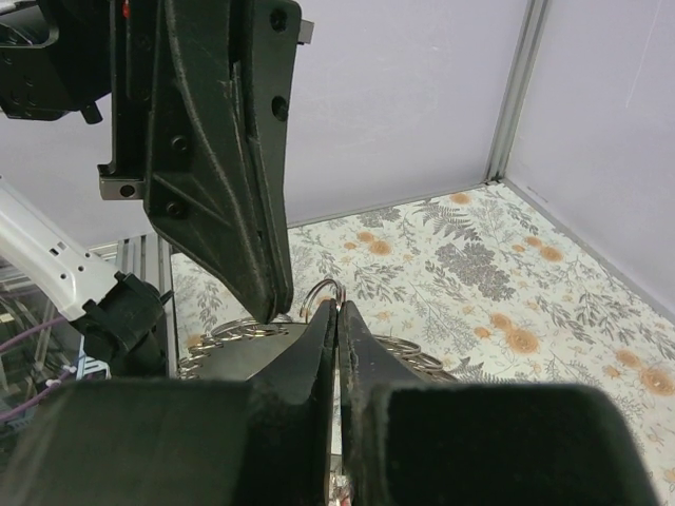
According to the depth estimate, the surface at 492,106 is 852 mm from the camera.
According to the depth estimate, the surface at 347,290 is 666 mm from the camera.
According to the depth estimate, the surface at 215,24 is 141 mm from the camera.
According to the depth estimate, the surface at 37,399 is 522 mm from the camera.
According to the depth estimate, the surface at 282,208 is 158 mm from the camera.
